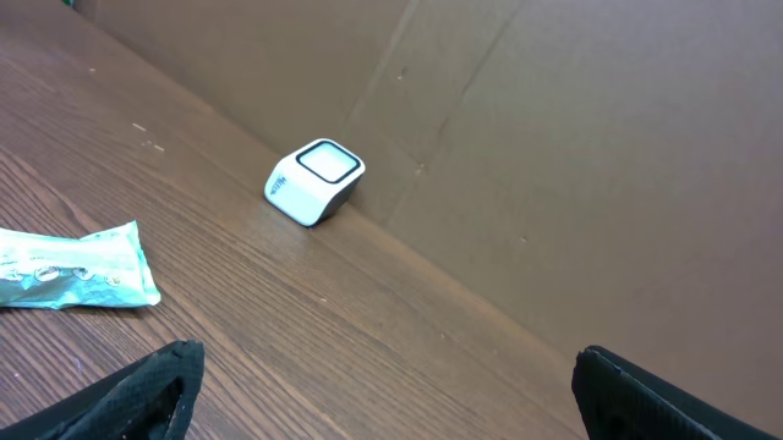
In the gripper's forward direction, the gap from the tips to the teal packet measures 147 millimeters.
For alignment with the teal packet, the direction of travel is left.
